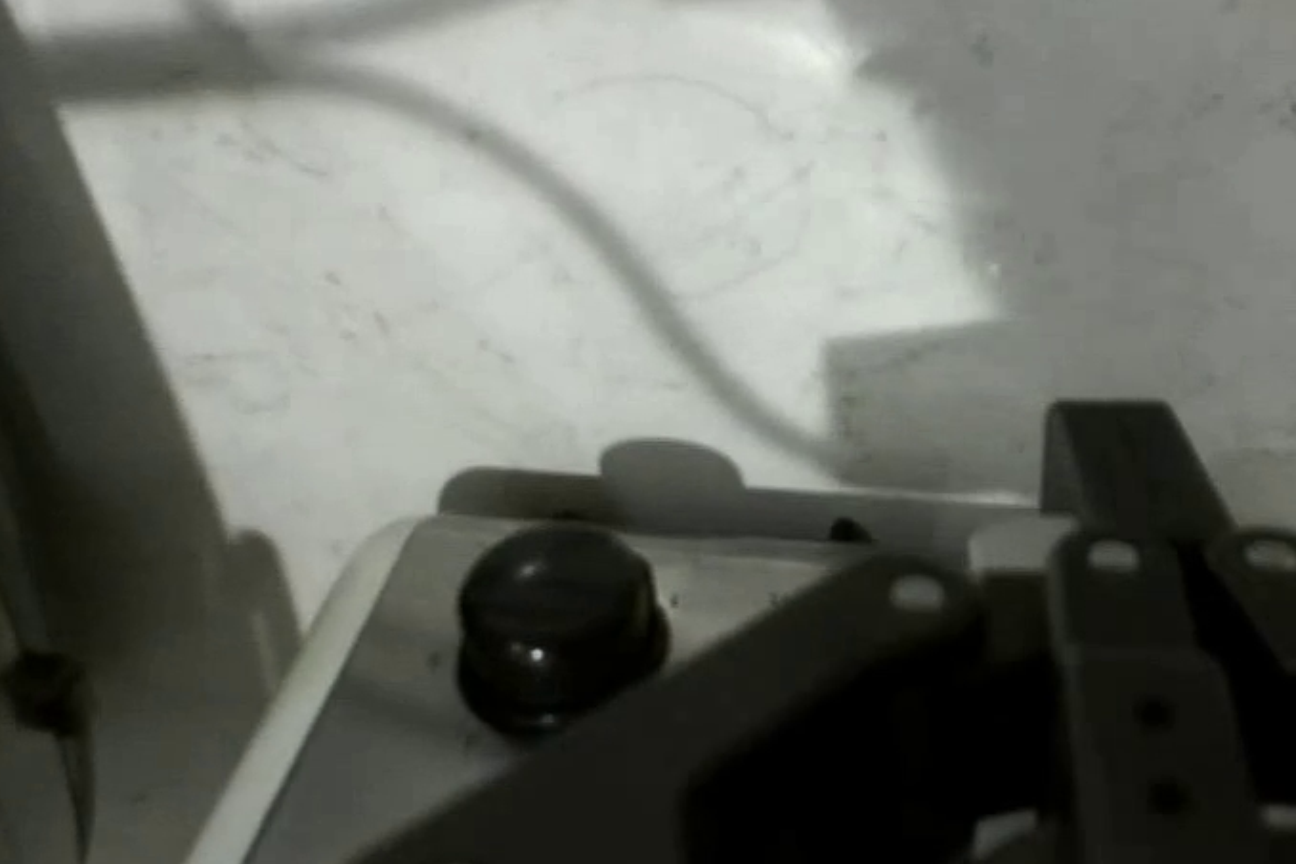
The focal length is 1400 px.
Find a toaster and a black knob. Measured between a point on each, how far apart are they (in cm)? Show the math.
Toaster: at (364, 798), depth ≈ 18.5 cm
Black knob: at (559, 629), depth ≈ 18.8 cm
Offset across the image ≈ 3.3 cm
Depth offset = 18.8 - 18.5 = 0.3 cm
Total distance = √(offset across the image² + depth offset²) = √(3.3² + 0.3²) = 3.3 cm
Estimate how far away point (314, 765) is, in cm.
18.8
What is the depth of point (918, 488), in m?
0.242
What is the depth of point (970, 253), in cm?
21.0
